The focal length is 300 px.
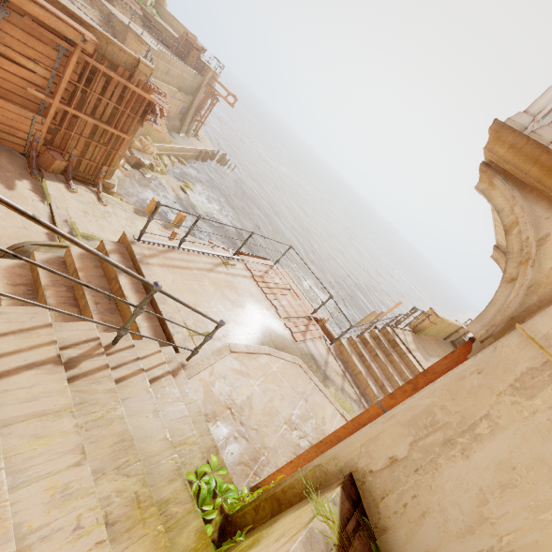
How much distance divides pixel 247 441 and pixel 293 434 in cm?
107

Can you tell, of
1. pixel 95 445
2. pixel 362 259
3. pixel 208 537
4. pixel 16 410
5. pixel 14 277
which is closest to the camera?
pixel 16 410

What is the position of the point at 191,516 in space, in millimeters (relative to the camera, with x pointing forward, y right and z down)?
(2649, -748, 2136)

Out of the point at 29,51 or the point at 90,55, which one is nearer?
the point at 29,51

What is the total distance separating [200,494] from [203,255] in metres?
5.64

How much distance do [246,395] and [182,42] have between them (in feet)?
110

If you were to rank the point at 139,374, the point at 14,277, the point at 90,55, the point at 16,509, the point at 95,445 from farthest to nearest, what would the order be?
the point at 90,55
the point at 14,277
the point at 139,374
the point at 95,445
the point at 16,509

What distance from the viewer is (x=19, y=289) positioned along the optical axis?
16.3ft

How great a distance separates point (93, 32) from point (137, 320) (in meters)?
10.8

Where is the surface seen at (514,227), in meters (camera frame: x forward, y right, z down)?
(2.14, 1.71, -0.35)

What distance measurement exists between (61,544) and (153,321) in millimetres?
3790

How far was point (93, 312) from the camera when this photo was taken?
16.3 feet

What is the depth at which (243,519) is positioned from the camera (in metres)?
2.83

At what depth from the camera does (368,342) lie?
9529mm

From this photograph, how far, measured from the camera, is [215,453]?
373 cm

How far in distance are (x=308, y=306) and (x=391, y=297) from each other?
5756cm

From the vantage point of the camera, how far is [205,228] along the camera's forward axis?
25.6 metres

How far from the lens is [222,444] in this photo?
4122 mm

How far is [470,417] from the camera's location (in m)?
1.84

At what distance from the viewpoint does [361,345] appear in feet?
31.0

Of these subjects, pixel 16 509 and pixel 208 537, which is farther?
pixel 208 537

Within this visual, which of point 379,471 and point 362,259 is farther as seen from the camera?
point 362,259

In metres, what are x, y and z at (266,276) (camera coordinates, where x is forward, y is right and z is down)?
(9.38, -0.29, 0.03)
